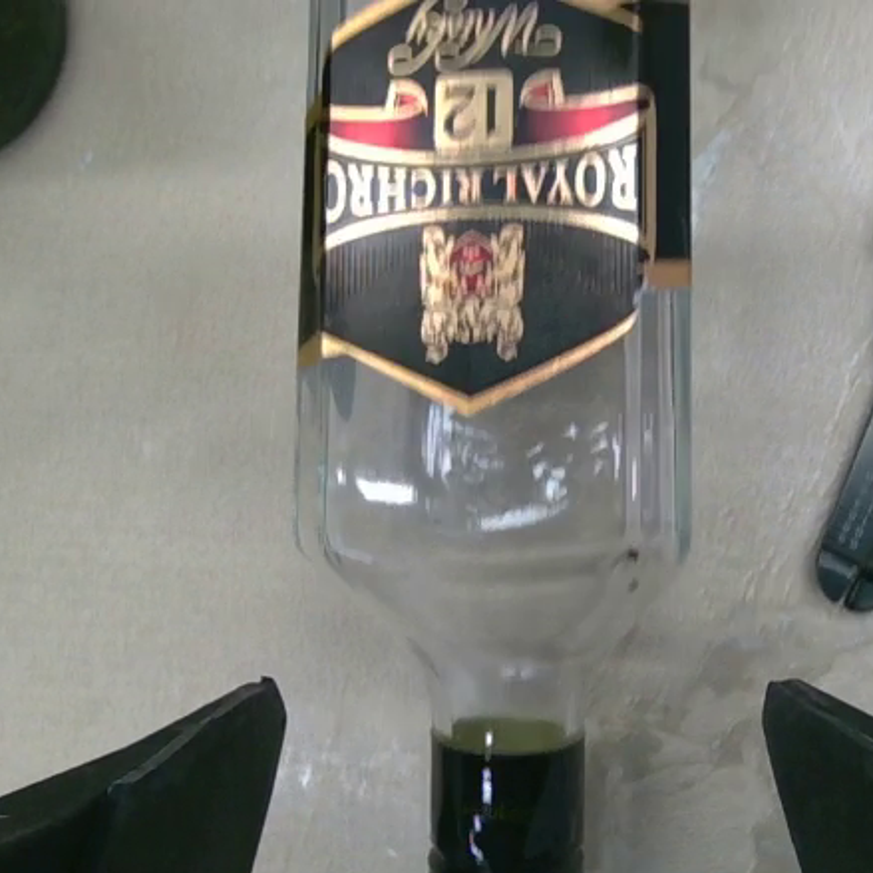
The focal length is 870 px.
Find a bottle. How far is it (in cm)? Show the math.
Pixel: (494, 277)
Edge pixels: (297, 477), (687, 477)
Span in pixels = 687 - 297 = 390 px
True span ≈ 6.4 cm
Depth = focal length * true span / span in pixels = 870 * 6.4 / 390 = 14.3 cm
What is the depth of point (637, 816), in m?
0.196
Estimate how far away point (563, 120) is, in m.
0.130
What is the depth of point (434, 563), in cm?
13.8
